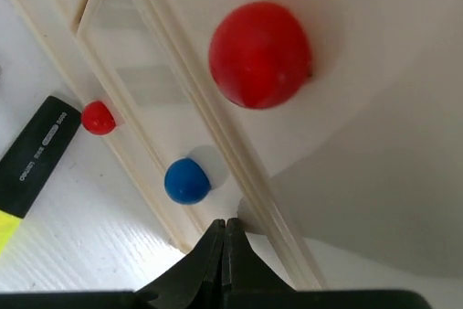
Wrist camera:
Tell me how wide the large red knob at pixel column 259, row 55 is. Report lengths in m. Answer: 0.018
I'm about to grab the blue knob at pixel column 186, row 181. How wide is it in m? Answer: 0.017
Camera distance of the blue knob at pixel column 186, row 181 in m? Answer: 0.141
